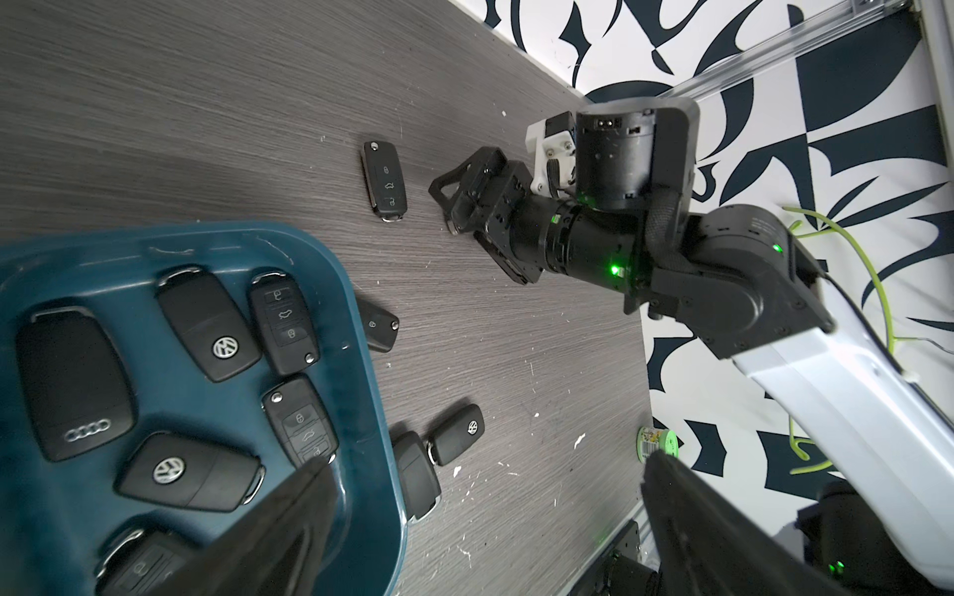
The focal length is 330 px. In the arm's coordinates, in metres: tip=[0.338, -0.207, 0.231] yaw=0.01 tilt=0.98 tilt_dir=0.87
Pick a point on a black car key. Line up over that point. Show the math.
Black car key: pixel (200, 311)
Going straight down, the gripper lands at: (289, 412)
Error right in the picture ≈ -0.055 m
Error up in the picture ≈ 0.060 m
Picture right, in the arm's axes = (cos(yaw), sin(yaw)) = (cos(0.01), sin(0.01)) = (1.000, 0.010)
Picture up, in the arm's axes = (-sin(yaw), cos(yaw)) = (-0.010, 1.000)
Move = error right × picture right + error up × picture up = -0.055 × (1.000, 0.010) + 0.060 × (-0.010, 1.000) = (-0.056, 0.059) m
New position = tip + move = (0.338, -0.207) + (-0.056, 0.059) = (0.282, -0.148) m
Length of the move = √((-0.056)² + 0.059²) = 0.081 m
Lined up to begin with (within 0.02 m)? 0.081 ≥ 0.02, so no
